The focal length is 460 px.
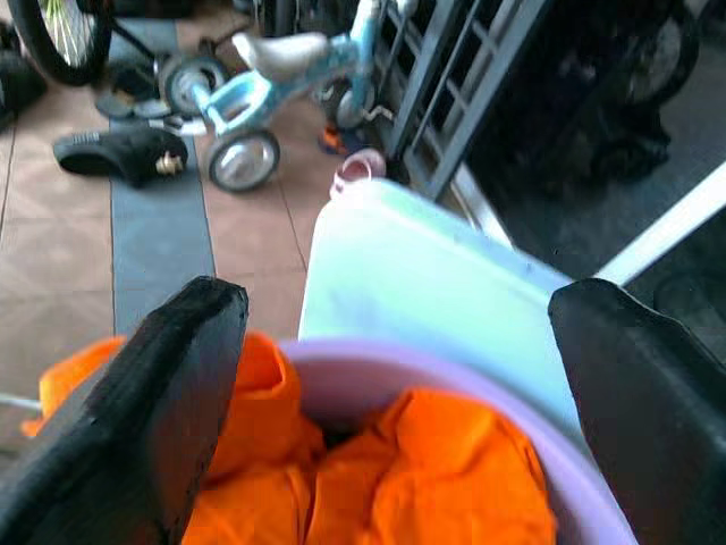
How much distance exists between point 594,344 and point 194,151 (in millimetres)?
1171

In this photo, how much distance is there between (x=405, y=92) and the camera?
3.735ft

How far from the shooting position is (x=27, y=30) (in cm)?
91.3

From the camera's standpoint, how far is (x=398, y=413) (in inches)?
10.53

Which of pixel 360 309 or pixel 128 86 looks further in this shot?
pixel 128 86

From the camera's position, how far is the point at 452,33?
1005mm

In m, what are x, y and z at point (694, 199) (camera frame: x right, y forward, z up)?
(0.557, 0.767, 0.112)

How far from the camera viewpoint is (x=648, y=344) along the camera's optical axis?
7.0cm

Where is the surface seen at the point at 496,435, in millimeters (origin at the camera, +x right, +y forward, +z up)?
(74, 253, -94)

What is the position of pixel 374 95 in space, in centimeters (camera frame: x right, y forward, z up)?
(3.3, 124.8, 46.2)

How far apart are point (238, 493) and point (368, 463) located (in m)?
0.073

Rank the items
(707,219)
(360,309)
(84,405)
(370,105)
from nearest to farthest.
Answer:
1. (84,405)
2. (360,309)
3. (707,219)
4. (370,105)

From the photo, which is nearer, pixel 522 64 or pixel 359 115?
pixel 522 64

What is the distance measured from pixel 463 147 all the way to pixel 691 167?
0.452 m

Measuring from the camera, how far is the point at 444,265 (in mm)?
253

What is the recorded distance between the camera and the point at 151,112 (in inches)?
44.84

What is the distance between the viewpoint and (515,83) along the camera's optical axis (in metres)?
1.001

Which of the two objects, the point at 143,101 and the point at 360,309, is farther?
the point at 143,101

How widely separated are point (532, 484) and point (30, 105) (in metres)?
1.300

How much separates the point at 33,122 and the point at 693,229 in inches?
54.45

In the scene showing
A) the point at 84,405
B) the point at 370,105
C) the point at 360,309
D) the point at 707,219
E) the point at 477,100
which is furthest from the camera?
the point at 370,105

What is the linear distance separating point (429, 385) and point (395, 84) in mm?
1110

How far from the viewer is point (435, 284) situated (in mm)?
261
